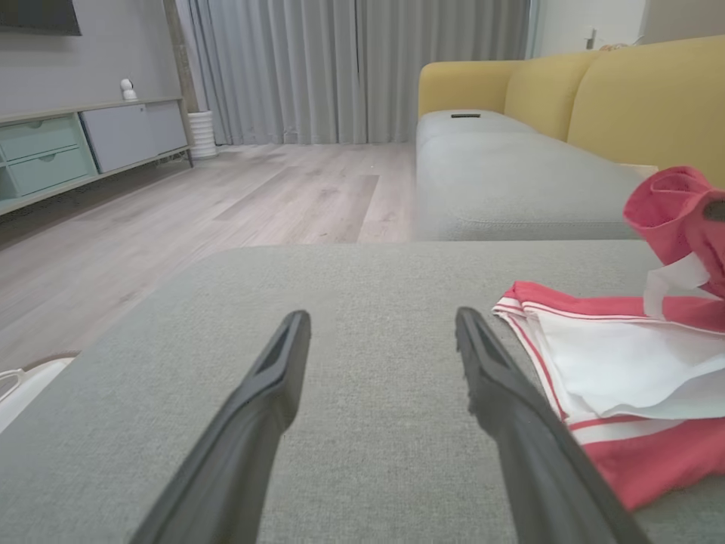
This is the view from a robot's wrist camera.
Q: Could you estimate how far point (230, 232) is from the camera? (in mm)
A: ~1643 mm
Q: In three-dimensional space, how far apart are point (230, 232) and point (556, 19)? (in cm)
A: ~266.0 cm
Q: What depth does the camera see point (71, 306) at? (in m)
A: ~1.139 m
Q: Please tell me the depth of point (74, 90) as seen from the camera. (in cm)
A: ~227.8 cm
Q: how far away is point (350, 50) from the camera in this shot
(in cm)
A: ~345.7 cm
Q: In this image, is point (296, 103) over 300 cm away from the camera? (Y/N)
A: Y
